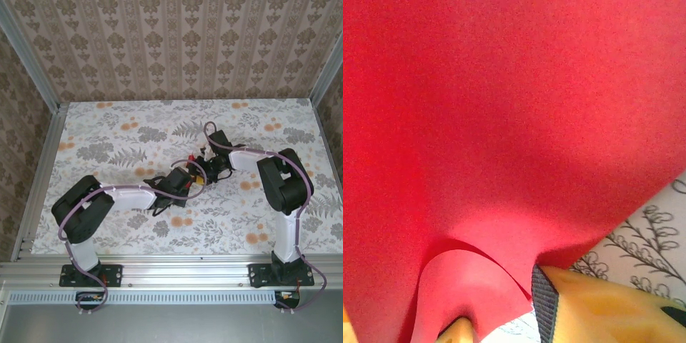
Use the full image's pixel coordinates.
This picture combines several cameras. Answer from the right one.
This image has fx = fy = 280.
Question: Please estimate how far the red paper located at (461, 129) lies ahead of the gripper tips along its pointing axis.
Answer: 0.4 inches.

